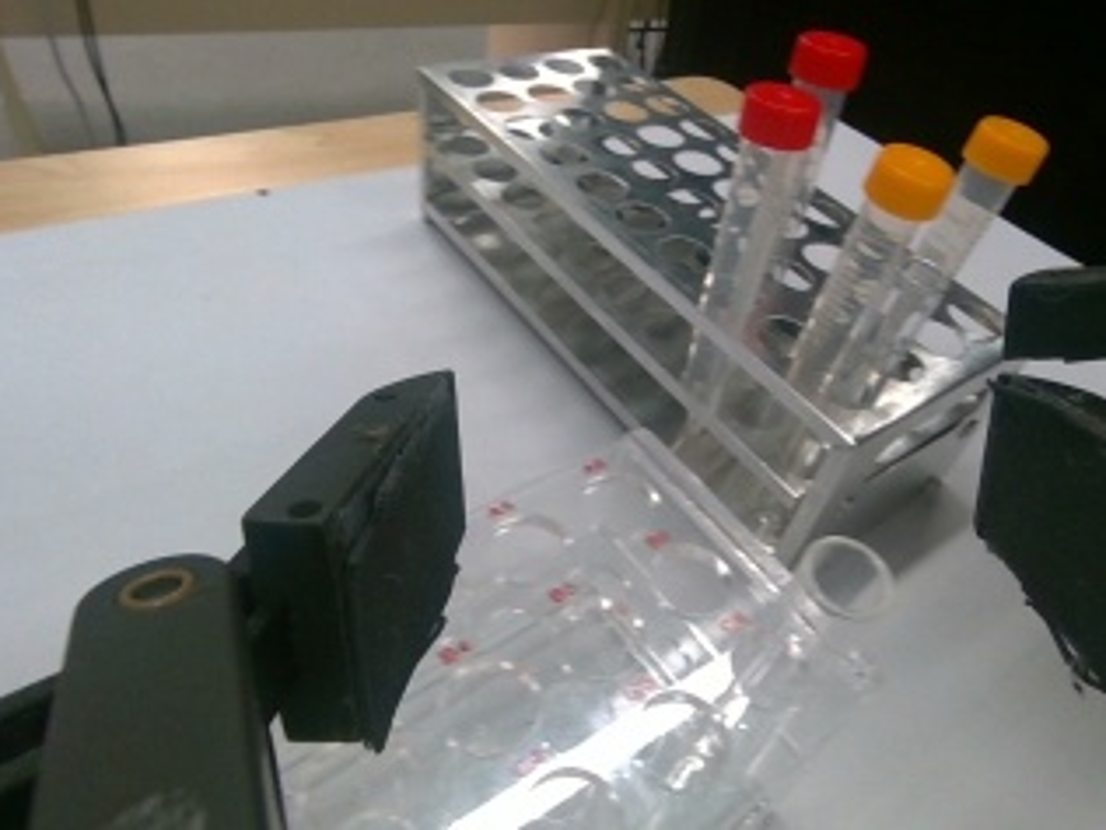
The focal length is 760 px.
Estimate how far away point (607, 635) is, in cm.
14.8
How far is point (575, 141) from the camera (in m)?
0.290
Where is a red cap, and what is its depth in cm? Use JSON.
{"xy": [827, 64], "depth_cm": 22.6}
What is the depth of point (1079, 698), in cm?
23.8
